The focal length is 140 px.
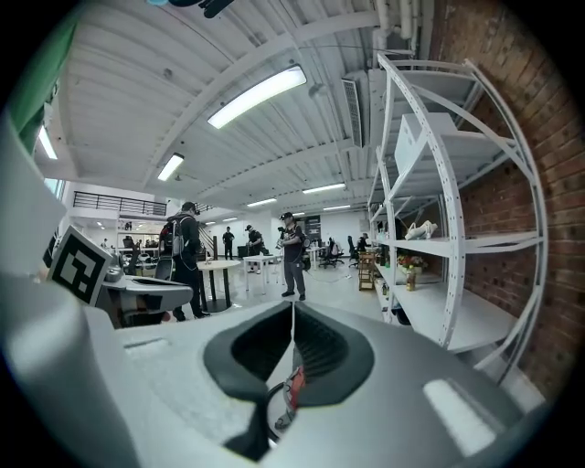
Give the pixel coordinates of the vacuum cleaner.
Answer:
(295, 385)

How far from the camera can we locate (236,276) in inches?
157.13

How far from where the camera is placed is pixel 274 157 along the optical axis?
2756mm

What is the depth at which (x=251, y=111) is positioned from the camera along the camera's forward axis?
4.965 feet

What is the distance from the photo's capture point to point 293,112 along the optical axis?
163.5cm

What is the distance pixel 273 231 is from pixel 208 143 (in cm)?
332.9

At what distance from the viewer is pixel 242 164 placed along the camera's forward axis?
9.395ft

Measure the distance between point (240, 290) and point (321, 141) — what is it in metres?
3.54

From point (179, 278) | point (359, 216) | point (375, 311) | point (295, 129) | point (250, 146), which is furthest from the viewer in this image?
point (359, 216)

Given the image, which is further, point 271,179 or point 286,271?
point 271,179

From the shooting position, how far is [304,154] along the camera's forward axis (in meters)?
2.54

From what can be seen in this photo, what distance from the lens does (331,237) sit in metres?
5.20

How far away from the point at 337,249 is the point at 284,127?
4322 millimetres

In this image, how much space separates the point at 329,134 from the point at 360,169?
1737 millimetres

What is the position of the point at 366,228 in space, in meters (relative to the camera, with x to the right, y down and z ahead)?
(2.768, -0.172, 4.851)

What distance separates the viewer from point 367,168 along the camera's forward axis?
3.29 m

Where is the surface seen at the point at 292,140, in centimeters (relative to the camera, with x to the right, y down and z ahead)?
(-4.0, -170.7, 225.4)

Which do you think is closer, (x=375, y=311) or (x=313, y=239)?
(x=375, y=311)
